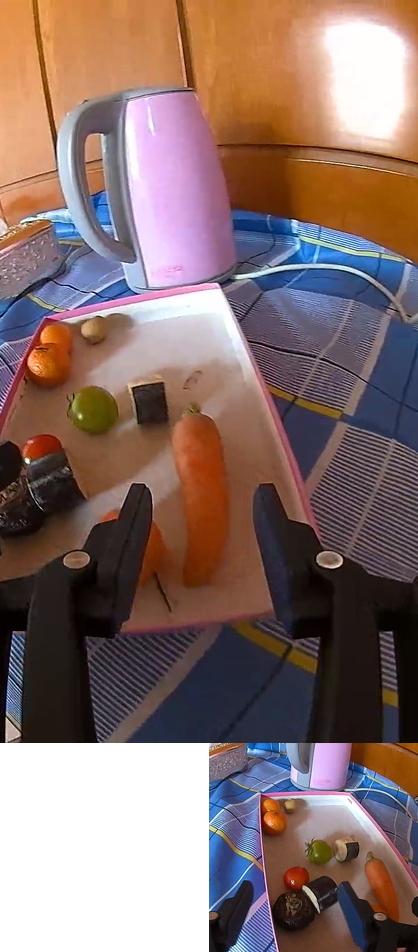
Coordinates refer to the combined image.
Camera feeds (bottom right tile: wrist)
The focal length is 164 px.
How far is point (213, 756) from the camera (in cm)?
32.7
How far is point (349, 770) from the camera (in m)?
0.48
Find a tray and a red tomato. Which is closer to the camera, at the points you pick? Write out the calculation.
Tray: at (270, 856), depth ~ 21.8 cm
Red tomato: at (296, 878), depth ~ 17.6 cm
Depths: 17.6 < 21.8
Closer: red tomato
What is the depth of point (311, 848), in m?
0.20
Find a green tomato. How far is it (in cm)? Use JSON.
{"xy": [319, 851], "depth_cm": 20.4}
